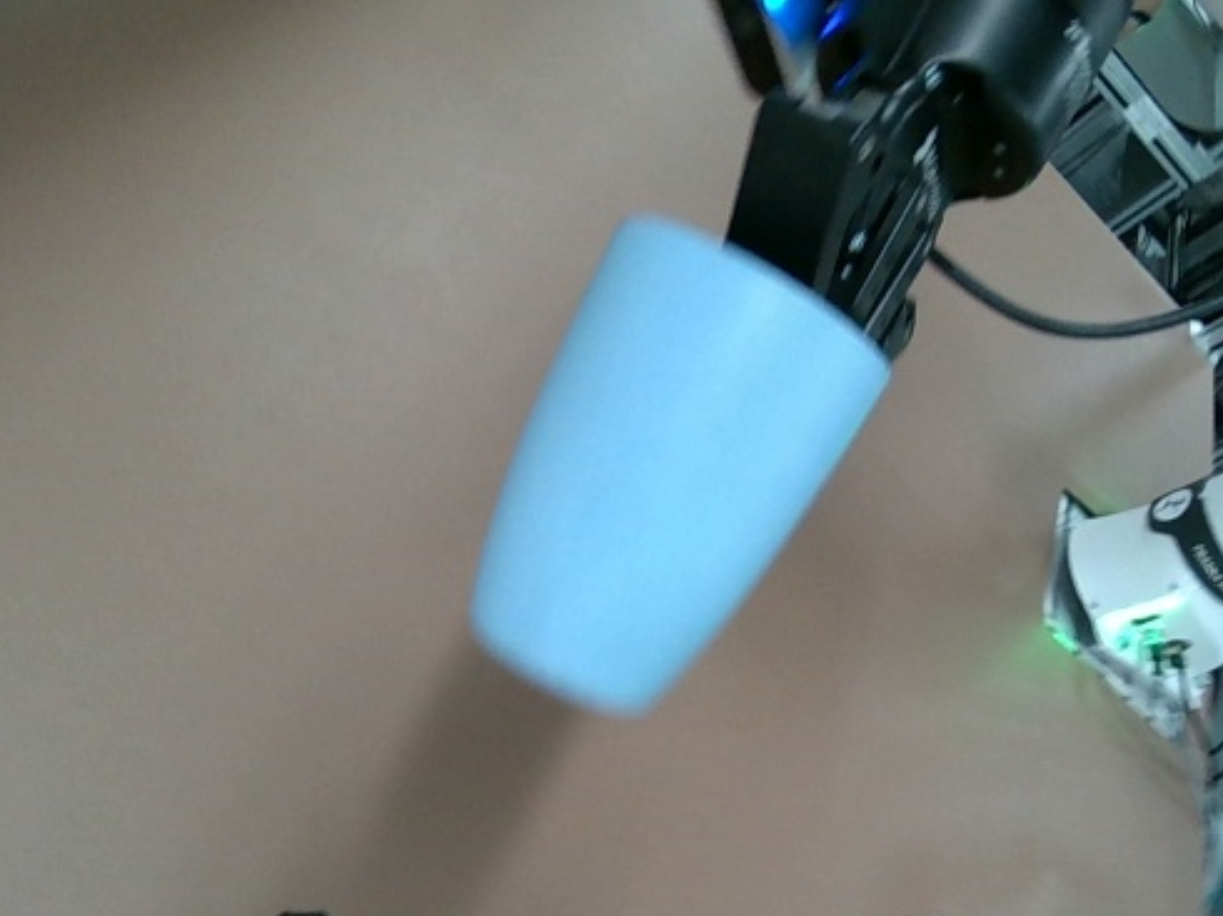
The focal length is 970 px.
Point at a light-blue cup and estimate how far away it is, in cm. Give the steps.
Location: (710, 390)
Edges: (530, 676), (774, 270)
Span in pixels = √((774 - 530)² + (676 - 270)²) = 474 px
Physical span ≈ 13.6 cm
Distance = focal length × physical span / span in pixels = 970 × 13.6 / 474 = 27.8 cm
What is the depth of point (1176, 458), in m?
1.240
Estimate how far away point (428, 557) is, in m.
0.575
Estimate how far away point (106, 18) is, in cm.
58.3
